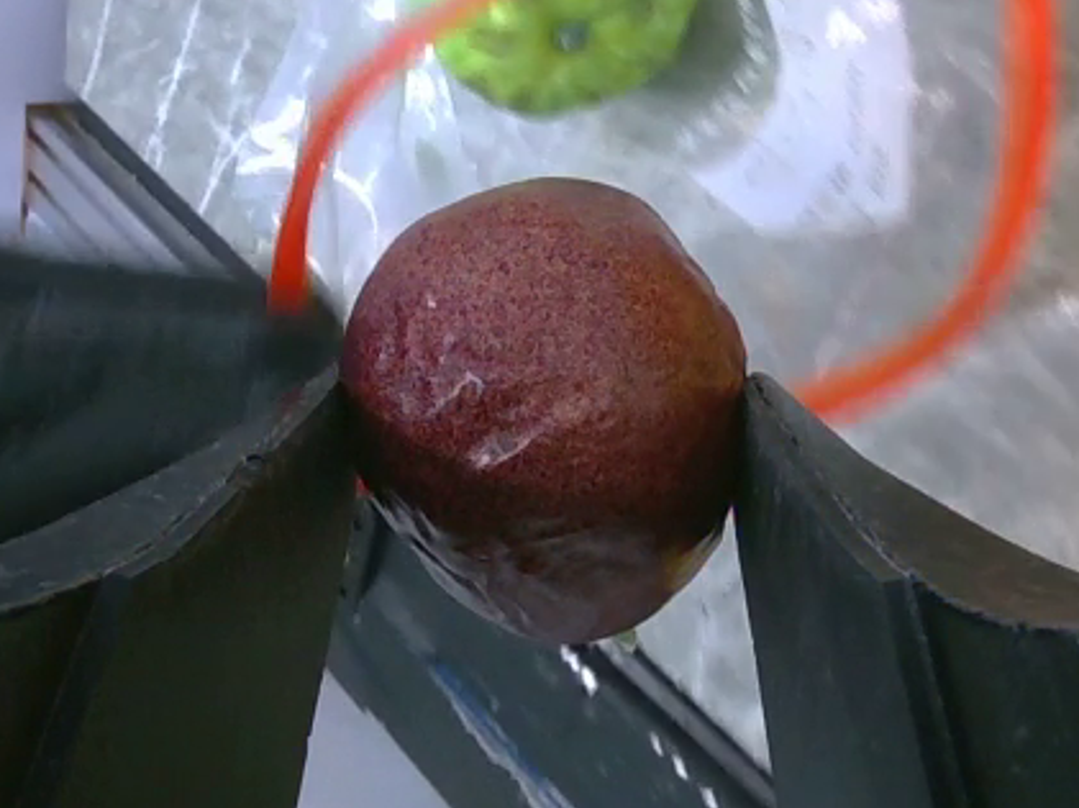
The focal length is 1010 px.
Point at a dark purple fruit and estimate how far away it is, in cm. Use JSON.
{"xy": [539, 337], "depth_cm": 12.1}
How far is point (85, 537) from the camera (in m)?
0.086
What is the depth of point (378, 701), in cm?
45.9
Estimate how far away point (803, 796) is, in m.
0.097
